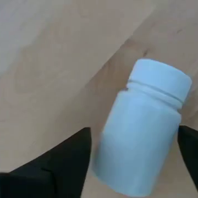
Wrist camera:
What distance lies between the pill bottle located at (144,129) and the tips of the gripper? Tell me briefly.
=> The distance from the fingertips to the pill bottle located at (144,129) is 0.8 inches.
